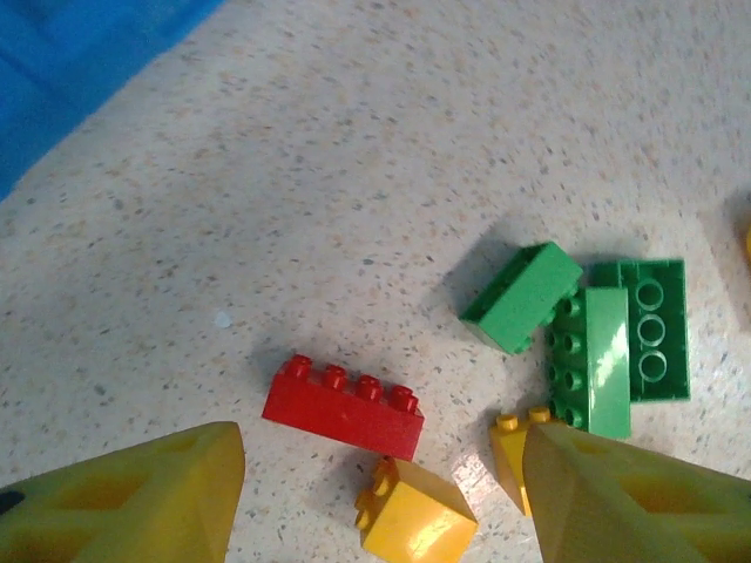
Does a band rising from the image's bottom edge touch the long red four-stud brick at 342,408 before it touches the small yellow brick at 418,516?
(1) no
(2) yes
(1)
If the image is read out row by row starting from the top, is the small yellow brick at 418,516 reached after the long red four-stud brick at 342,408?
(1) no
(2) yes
(2)
